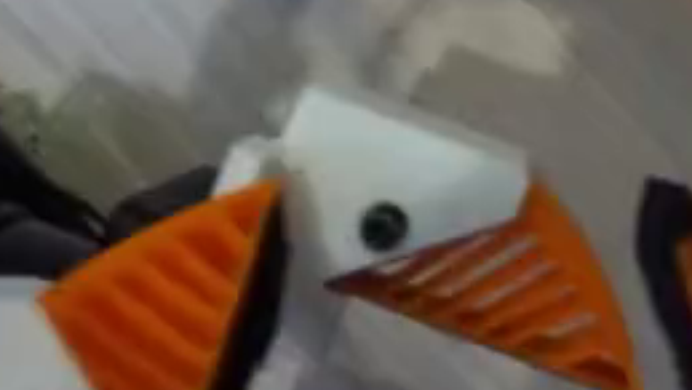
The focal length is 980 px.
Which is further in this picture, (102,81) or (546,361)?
(102,81)

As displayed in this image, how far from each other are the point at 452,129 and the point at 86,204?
0.250 m

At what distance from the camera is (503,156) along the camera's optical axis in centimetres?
20.2

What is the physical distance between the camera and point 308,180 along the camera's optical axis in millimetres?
206

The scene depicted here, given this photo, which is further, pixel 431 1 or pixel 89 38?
pixel 89 38

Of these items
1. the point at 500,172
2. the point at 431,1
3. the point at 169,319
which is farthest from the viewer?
the point at 431,1

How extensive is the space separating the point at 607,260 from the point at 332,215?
7.92 inches

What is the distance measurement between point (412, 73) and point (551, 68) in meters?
0.054

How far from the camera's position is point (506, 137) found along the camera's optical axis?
37.5cm

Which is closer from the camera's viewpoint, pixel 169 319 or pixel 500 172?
pixel 169 319

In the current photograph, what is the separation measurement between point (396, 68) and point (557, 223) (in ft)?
0.598

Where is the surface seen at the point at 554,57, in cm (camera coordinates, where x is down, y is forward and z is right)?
(-5.2, 36.4, 7.9)

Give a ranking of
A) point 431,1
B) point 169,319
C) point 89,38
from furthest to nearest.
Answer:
point 89,38 > point 431,1 > point 169,319

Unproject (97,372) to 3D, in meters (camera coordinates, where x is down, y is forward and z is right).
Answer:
(0.029, 0.167, -0.041)

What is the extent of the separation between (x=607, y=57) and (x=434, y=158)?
0.601 ft

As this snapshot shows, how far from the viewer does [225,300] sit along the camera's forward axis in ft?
0.579

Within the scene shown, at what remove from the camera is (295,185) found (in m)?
0.206

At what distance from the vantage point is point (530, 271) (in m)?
0.209

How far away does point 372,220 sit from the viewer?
209mm

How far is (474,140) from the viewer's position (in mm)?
205

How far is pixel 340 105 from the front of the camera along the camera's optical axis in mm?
203

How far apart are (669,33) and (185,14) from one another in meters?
0.188

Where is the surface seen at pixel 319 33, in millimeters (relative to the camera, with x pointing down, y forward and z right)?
(-63, 383, -10)
